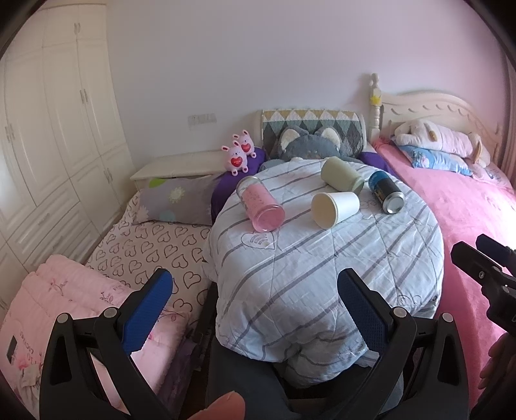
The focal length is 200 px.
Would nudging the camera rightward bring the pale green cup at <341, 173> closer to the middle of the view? Yes
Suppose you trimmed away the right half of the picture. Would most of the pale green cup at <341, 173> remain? No
